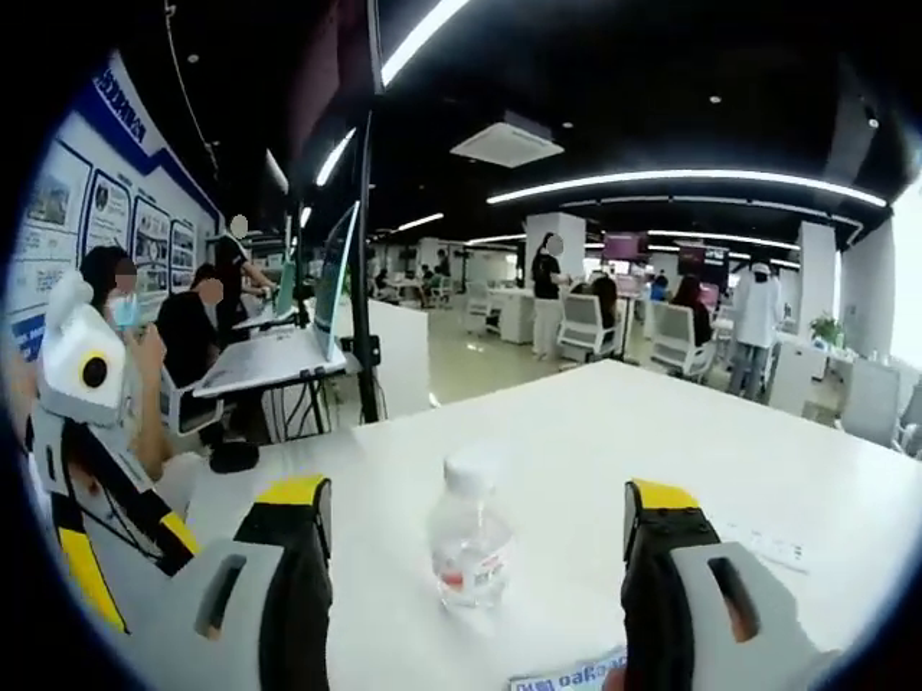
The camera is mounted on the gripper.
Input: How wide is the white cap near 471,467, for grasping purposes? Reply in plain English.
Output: Measured across, the white cap near 471,467 comes to 3.1 cm.
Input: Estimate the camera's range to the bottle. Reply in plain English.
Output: The photo places the bottle at a depth of 16.5 cm.
